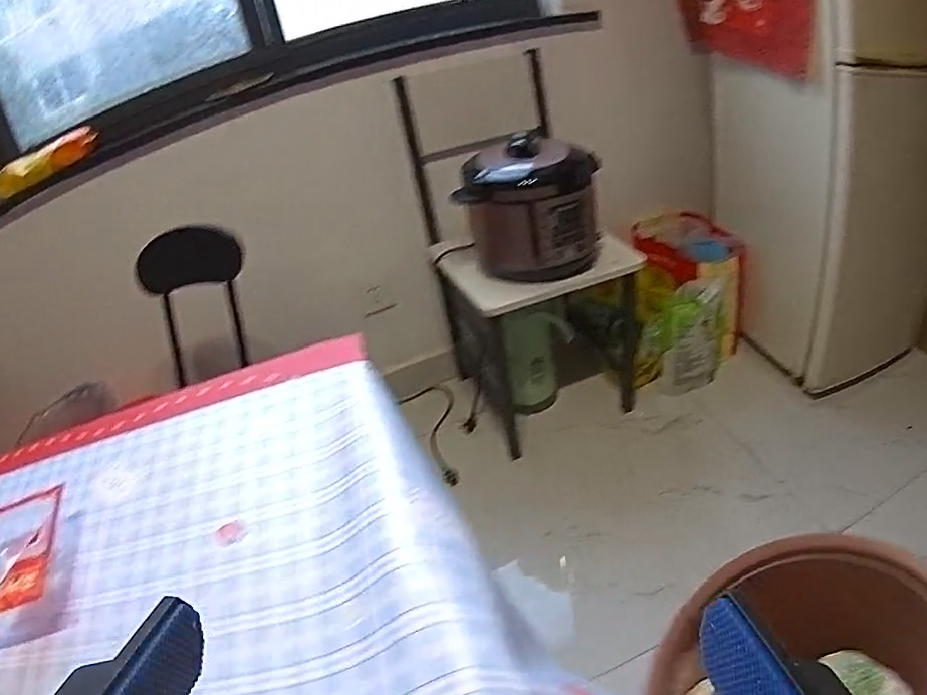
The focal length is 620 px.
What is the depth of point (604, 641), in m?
1.09
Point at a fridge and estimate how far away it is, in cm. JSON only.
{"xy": [832, 168], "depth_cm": 105.2}
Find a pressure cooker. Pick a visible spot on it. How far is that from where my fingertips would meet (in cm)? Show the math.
Where the fingertips would meet: at (451, 592), depth ≈ 12.9 cm
Pressure cooker: at (525, 190), depth ≈ 110.6 cm
Ahead = object depth - fingertip depth = 110.6 - 12.9 = 97.7 cm
Right of the fingertips ≈ 15.0 cm
Down from the fingertips ≈ -47.4 cm
Total distance = √(ahead² + right² + down²) = √(97.7² + 15.0² + (-47.4)²) = 109.6 cm
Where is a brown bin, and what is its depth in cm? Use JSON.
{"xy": [827, 594], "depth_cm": 39.0}
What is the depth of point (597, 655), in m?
1.07
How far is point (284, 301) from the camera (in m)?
1.49
